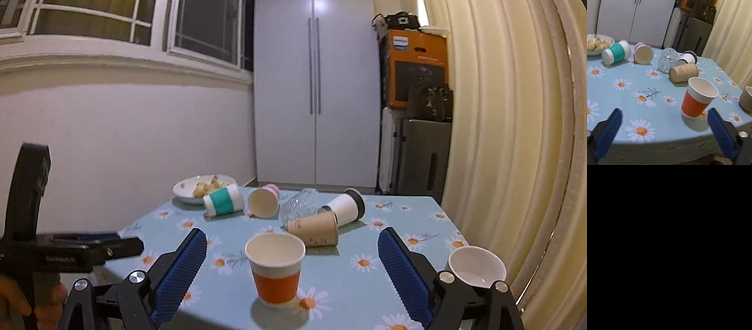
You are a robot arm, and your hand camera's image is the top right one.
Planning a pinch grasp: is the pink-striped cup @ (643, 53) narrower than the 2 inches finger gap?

no

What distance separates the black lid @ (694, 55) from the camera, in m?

It's about 0.520 meters away.

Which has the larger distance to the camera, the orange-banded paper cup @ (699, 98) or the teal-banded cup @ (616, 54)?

The farther one is the teal-banded cup.

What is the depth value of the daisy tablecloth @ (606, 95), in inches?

That's 11.1 inches.

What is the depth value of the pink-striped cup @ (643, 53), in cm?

The pink-striped cup @ (643, 53) sits about 44.5 centimeters away.

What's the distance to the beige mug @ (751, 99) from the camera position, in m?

The depth is 0.352 meters.

